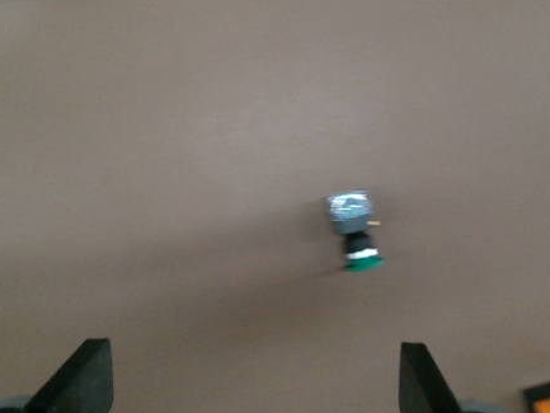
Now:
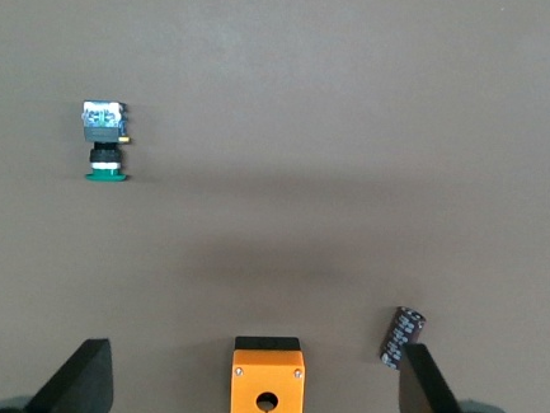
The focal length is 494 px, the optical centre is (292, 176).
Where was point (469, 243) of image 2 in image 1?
out of view
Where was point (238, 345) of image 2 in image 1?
[531, 397]
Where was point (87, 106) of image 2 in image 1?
[332, 200]
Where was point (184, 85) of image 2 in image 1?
[408, 157]
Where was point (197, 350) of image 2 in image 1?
out of view
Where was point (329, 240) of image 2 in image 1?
out of view
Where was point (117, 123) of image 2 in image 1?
[367, 210]
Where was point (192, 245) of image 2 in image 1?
[455, 308]
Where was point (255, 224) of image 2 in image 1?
[510, 269]
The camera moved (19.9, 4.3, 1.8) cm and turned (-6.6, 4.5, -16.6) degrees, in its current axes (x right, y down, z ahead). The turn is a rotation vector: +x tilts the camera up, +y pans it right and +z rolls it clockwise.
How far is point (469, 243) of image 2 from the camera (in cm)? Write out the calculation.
Match in image 1: out of view, so can't triangulate
Estimated depth ≈ 54.4 cm
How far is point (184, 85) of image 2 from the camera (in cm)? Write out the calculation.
Match in image 1: (408, 157)
Lens distortion: small
Corrected for the turn = (408, 157) rotated by (6.6, -4.5, 16.6) degrees = (378, 129)
Disparity in x = 378 - 184 = 194 px
Pixels from centre = 378 - 292 = 86 px
Depth = (focal length * move right - pixels from centre * move ahead) / disparity = (494 * 19.9 - 86 * 1.8) / 194 = (9830.6 - 154.8) / 194 = 9675.8 / 194 = 49.9 cm
